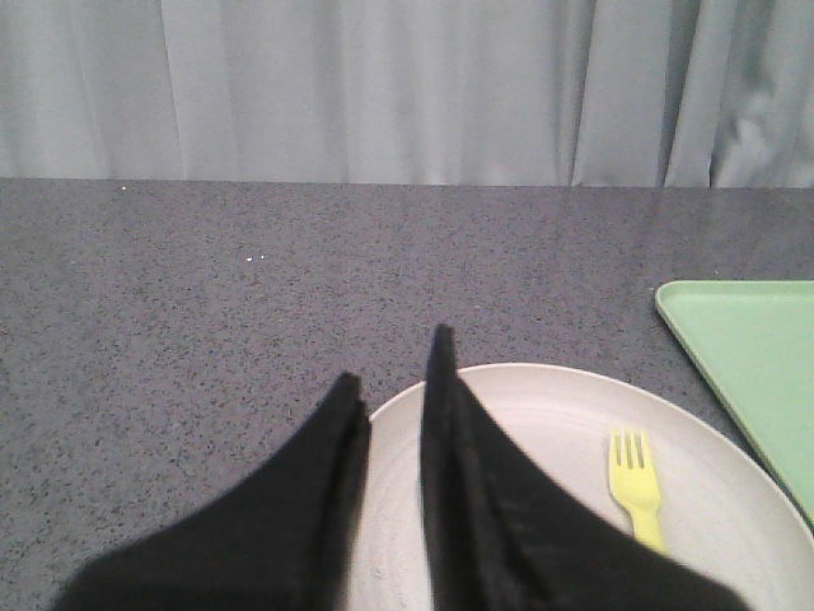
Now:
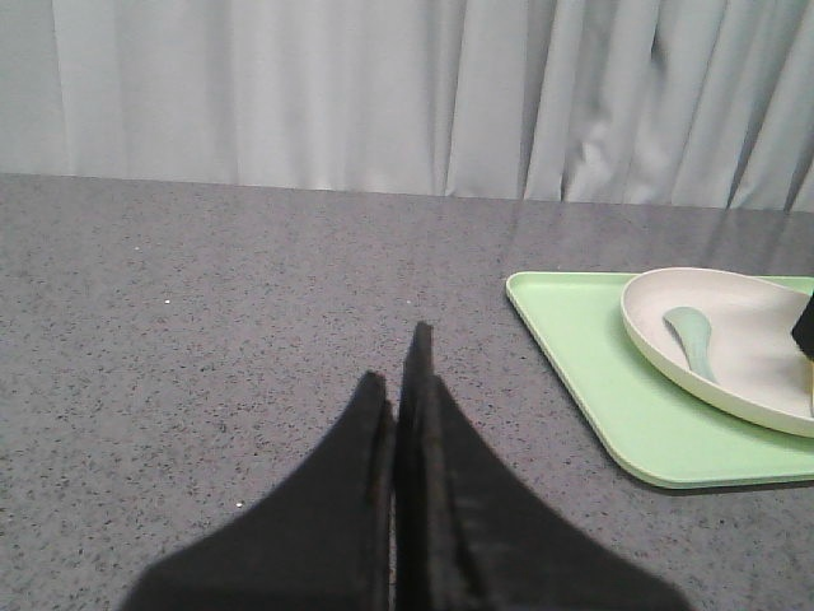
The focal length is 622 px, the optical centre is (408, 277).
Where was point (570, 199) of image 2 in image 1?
[721, 184]
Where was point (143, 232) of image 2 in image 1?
[254, 240]
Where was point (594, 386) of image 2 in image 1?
[780, 433]
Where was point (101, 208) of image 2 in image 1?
[213, 214]
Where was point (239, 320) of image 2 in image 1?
[354, 342]
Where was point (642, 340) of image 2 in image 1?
out of view
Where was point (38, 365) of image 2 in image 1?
[151, 397]
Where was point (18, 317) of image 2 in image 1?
[133, 340]
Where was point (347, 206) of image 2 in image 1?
[464, 204]
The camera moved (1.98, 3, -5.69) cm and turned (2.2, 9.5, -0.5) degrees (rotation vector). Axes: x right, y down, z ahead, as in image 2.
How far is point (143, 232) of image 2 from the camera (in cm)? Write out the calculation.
In image 1: (254, 240)
Lens distortion: small
With the camera's turn undone = (254, 240) rotated by (-2.2, -9.5, 0.5) degrees = (139, 261)
Disparity in y = 261 - 232 = 29 px
Pixels from centre = 261 - 277 = -16 px
Depth = (focal length * move down - pixels from centre * move ahead) / disparity = (622 * 3 - (-16) * (-5.69)) / 29 = (1866 - 91.04) / 29 = 1774.96 / 29 = 61.2 cm
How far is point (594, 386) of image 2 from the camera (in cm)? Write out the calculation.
In image 1: (780, 433)
Lens distortion: small
With the camera's turn undone = (780, 433) rotated by (-2.2, -9.5, 0.5) degrees = (653, 448)
Disparity in y = 448 - 386 = 62 px
Pixels from centre = 448 - 277 = 171 px
Depth = (focal length * move down - pixels from centre * move ahead) / disparity = (622 * 3 - 171 * (-5.69)) / 62 = (1866 - (-972.99)) / 62 = 2838.99 / 62 = 45.8 cm
